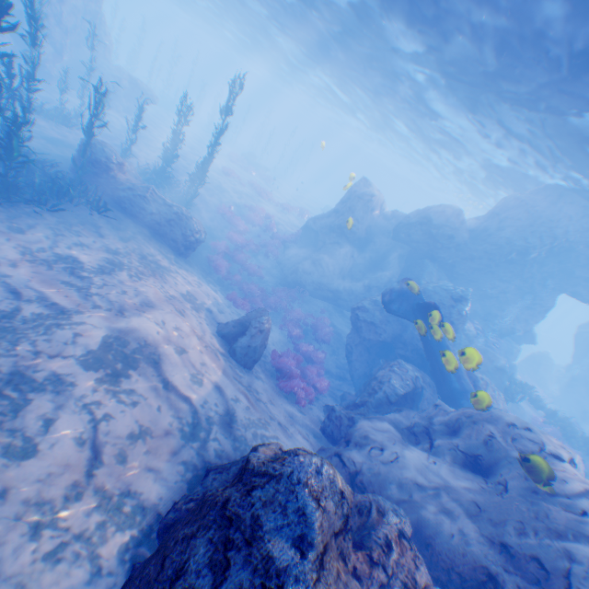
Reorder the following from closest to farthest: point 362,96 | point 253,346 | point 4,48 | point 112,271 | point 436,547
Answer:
point 436,547
point 112,271
point 253,346
point 4,48
point 362,96

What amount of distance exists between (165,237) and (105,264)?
209 inches

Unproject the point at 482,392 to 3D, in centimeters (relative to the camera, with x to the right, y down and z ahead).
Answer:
(458, 238, 716)

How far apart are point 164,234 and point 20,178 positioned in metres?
5.29

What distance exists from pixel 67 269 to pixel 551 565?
41.8 ft

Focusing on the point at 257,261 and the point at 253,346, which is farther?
the point at 257,261

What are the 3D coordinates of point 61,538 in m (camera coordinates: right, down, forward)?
(-2.99, 3.13, 3.78)

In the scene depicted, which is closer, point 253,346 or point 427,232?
point 253,346

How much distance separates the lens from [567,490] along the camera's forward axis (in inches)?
235

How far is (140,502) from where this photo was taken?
15.0 ft

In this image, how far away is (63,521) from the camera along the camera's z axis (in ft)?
12.9

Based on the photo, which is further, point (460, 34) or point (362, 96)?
point (362, 96)

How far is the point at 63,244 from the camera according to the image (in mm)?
9453

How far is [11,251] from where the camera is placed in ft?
26.7

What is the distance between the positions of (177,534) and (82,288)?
705 centimetres

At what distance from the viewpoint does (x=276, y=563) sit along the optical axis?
2.69 meters

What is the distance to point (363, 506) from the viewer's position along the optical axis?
513 centimetres

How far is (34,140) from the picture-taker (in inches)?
547

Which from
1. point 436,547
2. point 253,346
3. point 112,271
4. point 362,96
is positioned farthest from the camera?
point 362,96

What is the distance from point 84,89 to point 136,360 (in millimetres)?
20317

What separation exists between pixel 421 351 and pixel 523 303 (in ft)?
41.4

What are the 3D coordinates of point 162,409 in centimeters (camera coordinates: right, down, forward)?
(-263, 230, 588)

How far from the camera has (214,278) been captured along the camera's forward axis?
55.8 feet
